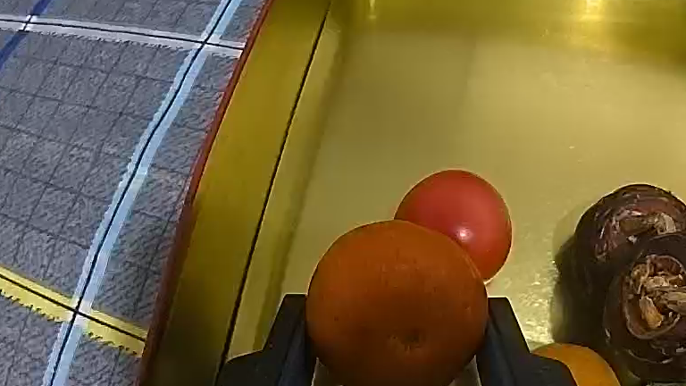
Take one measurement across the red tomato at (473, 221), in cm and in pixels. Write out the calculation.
Real size ≈ 2.8 cm
Edges: (418, 183), (509, 247)
Size in pixels = √((509 - 418)² + (247 - 183)²) = 111 px
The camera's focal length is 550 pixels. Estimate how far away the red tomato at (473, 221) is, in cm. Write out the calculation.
Distance = focal length · real size / size in pixels = 550 · 2.8 / 111 = 13.9 cm
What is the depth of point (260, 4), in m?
0.21
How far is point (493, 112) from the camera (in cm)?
17.8
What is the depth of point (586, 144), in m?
0.17
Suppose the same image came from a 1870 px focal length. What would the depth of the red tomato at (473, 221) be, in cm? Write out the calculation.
Distance = focal length · real size / size in pixels = 1870 · 2.8 / 111 = 47.2 cm
